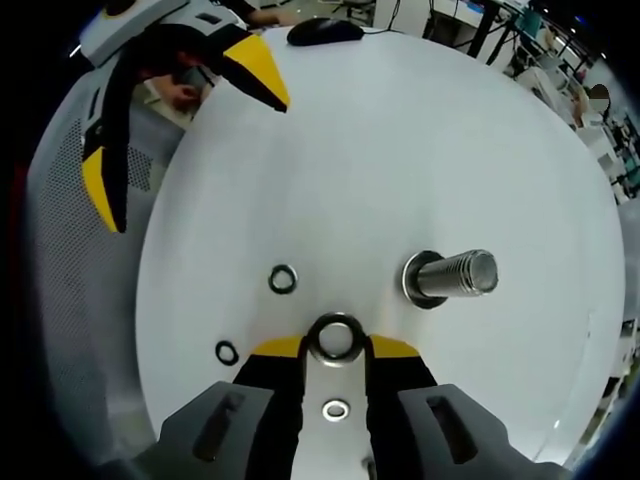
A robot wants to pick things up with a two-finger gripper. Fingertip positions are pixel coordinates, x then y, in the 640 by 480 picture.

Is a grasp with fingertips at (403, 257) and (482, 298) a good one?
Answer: Yes

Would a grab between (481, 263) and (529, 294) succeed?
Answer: No

